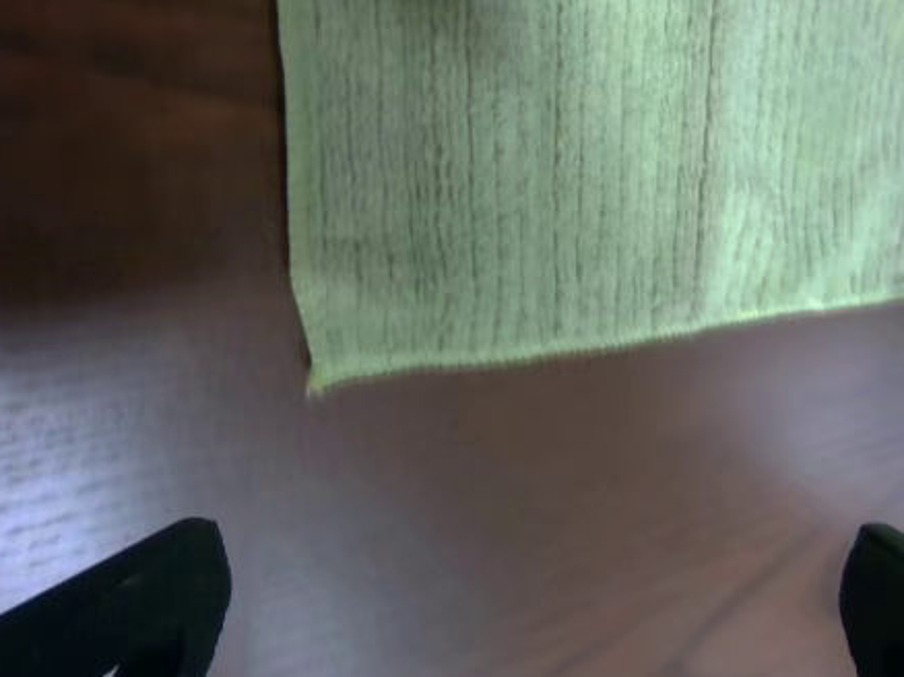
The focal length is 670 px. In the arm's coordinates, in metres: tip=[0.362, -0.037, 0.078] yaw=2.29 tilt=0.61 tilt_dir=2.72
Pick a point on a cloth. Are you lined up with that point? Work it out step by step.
Cloth: pixel (636, 141)
Where the gripper would land, going straight down: (335, 387)
Gap right in the image ≈ 0.093 m
Gap up in the image ≈ 0.064 m
Image right, in the arm's axes = (cos(yaw), sin(yaw)) = (cos(2.29), sin(2.29)) = (-0.659, 0.752)
Image up, in the arm's axes = (-sin(yaw), cos(yaw)) = (-0.752, -0.659)
Move = gap right * image right + gap up * image up = 0.093 * (-0.659, 0.752) + 0.064 * (-0.752, -0.659) = (-0.109, 0.028) m
New position = tip + move = (0.362, -0.037) + (-0.109, 0.028) = (0.253, -0.009) m
Distance to move = sqrt((-0.109)^2 + 0.028^2) = 0.113 m
Lined up (within 0.02 m)? 0.113 >= 0.02, so no
